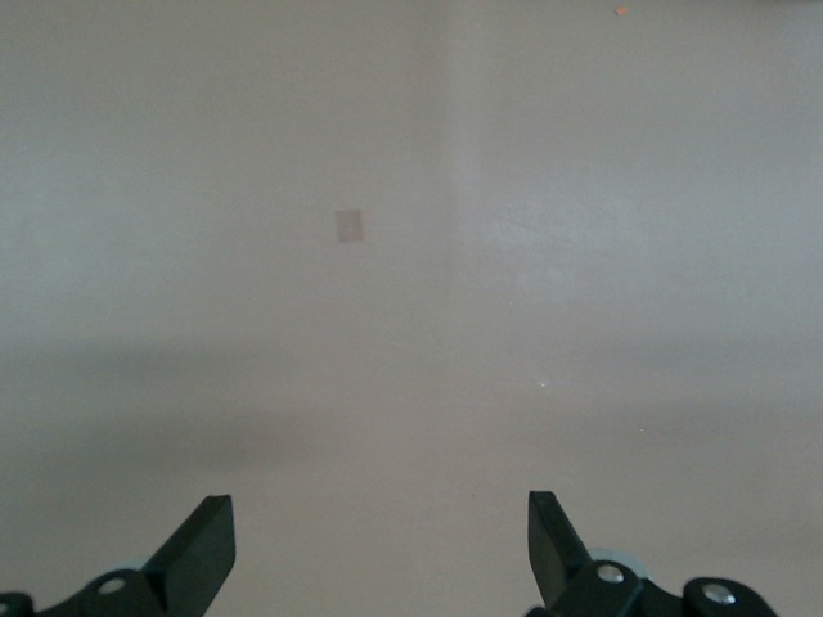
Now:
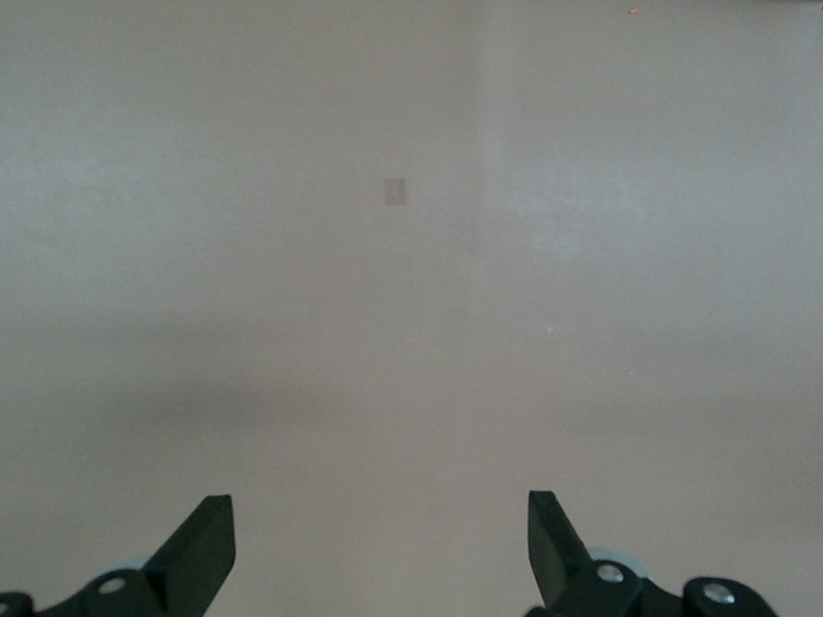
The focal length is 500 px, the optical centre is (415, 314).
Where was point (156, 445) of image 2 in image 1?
[54, 556]
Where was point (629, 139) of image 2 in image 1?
[624, 157]
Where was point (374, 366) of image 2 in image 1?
[333, 440]
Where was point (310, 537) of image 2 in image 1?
out of view
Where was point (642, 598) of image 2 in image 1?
on the gripper
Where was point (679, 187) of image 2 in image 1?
[684, 210]
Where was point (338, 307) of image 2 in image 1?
[286, 370]
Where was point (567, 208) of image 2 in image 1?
[557, 239]
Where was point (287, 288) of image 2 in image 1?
[220, 349]
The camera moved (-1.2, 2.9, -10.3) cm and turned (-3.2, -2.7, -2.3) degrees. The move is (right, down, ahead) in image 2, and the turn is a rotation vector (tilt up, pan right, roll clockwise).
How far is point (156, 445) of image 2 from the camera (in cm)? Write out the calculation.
Same point in image 1: (54, 556)
Lens distortion: small
With the camera's turn undone = (54, 556) rotated by (3.2, 2.7, 2.3) degrees = (88, 502)
Shift in x = 88 - 156 = -68 px
Pixels from centre = 88 - 415 = -327 px
Depth = (focal length * move right - pixels from centre * move ahead) / shift = (500 * (-1.2) - (-327) * (-10.3)) / (-68) = (-600 - 3368.1) / (-68) = -3968.1 / (-68) = 58.4 cm
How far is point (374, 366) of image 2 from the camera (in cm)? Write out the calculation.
Same point in image 1: (333, 440)
Lens distortion: small
With the camera's turn undone = (333, 440) rotated by (3.2, 2.7, 2.3) degrees = (354, 407)
Shift in y = 407 - 366 = 41 px
Pixels from centre = 407 - 314 = 93 px
Depth = (focal length * move down - pixels from centre * move ahead) / shift = (500 * 2.9 - 93 * (-10.3)) / 41 = (1450 - (-957.9)) / 41 = 2407.9 / 41 = 58.7 cm
